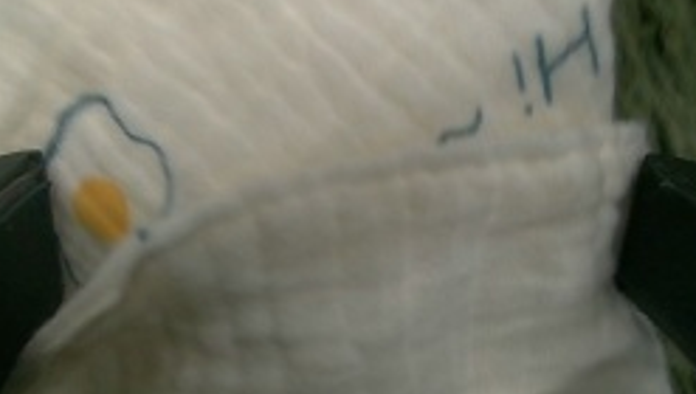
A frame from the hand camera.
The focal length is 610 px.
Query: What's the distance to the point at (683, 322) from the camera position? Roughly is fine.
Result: 9 centimetres
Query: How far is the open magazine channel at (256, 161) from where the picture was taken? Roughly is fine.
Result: The camera can't see the open magazine channel from here.
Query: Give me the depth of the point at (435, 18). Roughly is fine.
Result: 9 centimetres
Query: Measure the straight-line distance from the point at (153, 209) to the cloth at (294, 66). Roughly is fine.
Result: 3 centimetres
